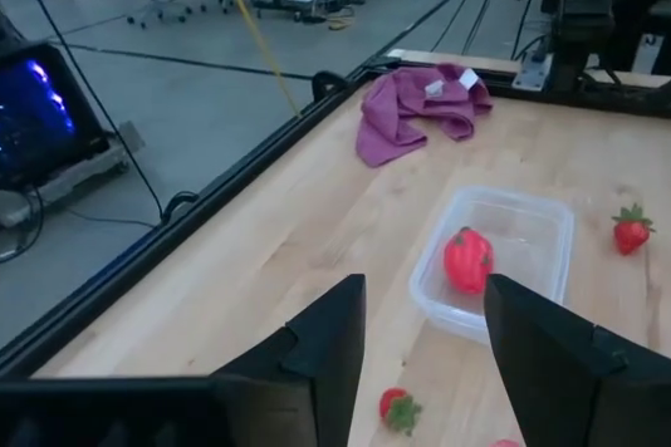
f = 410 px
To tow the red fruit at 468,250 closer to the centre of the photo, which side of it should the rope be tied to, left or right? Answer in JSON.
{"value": "left"}
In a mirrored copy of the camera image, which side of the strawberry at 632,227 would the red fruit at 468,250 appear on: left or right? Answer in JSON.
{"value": "right"}
